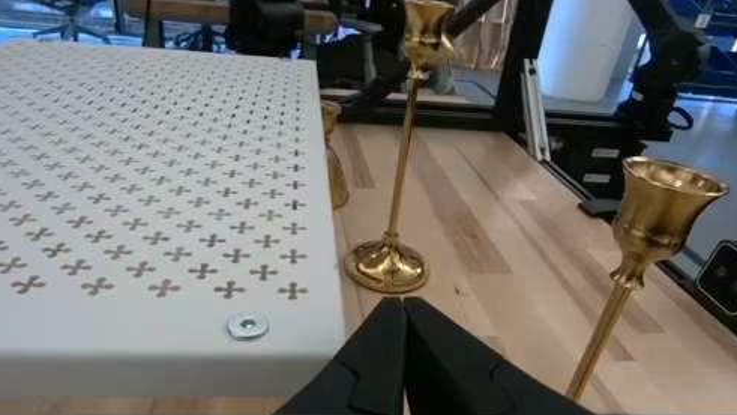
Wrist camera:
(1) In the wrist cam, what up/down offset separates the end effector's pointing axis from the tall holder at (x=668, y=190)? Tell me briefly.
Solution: You need 1.4 cm up.
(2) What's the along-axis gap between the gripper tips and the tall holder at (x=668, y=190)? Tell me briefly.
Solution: Estimated 6.5 cm.
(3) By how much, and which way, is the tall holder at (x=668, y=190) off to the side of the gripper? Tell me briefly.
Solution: Approximately 9.5 cm to the right.
